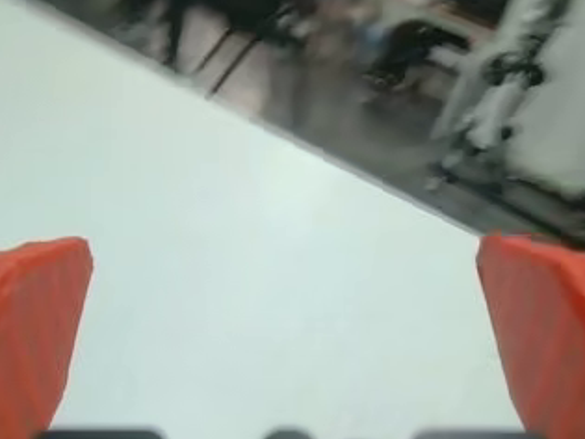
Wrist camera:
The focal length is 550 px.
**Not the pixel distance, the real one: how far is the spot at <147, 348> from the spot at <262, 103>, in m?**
About 2.642 m.

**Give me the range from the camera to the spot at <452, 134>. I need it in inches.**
About 118.6 in.

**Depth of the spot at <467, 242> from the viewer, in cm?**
About 56.8 cm.

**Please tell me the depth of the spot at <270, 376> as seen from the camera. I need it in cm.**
About 30.8 cm.

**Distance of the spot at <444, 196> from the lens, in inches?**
About 101.8 in.

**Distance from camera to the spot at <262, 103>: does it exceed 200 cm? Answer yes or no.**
Yes.

